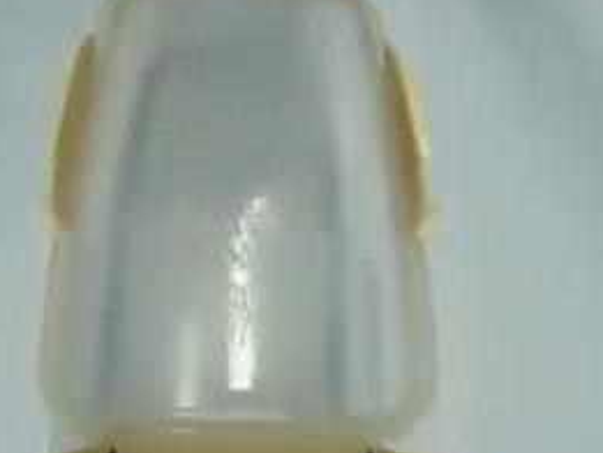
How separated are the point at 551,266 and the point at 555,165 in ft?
0.265

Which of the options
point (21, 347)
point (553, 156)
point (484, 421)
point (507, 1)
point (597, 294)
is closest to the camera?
point (21, 347)

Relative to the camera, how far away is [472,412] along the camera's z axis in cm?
22.5

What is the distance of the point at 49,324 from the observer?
0.165 meters

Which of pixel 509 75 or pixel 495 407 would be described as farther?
pixel 509 75

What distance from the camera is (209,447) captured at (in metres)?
0.108

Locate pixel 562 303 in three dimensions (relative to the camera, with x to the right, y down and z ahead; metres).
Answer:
(0.160, 0.045, 0.264)

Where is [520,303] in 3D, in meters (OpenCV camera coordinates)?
(0.126, 0.043, 0.257)

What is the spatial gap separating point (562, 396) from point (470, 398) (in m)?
0.066

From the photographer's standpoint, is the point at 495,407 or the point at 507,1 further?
the point at 507,1

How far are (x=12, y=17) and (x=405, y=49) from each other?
10.72 inches

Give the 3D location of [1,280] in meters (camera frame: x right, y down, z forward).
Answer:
(-0.141, 0.026, 0.199)

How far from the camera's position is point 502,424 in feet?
0.741

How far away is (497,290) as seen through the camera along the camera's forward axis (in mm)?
257

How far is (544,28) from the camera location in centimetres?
38.8

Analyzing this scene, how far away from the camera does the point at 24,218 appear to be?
0.215 m

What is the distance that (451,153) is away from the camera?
11.41 inches

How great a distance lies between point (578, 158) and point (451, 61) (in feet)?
0.390

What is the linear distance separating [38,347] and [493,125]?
30.1 centimetres

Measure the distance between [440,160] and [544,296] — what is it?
0.103m

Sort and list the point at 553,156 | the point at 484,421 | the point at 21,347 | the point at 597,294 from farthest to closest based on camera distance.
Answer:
the point at 553,156 → the point at 597,294 → the point at 484,421 → the point at 21,347

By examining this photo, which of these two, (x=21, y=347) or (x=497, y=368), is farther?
(x=497, y=368)

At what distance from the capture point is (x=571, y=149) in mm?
324
